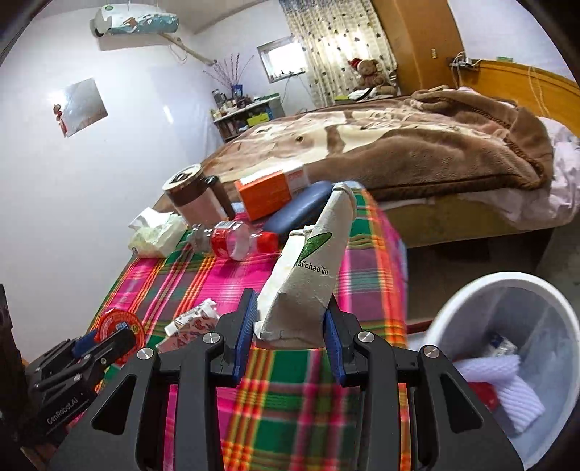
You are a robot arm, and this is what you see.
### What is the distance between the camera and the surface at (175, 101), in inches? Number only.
65.1

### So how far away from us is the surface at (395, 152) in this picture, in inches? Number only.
20.2

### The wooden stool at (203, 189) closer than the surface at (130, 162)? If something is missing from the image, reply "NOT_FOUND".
NOT_FOUND

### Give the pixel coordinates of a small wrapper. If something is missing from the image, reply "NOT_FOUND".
(192, 322)

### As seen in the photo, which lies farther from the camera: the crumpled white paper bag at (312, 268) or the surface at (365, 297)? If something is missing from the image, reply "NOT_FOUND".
surface at (365, 297)

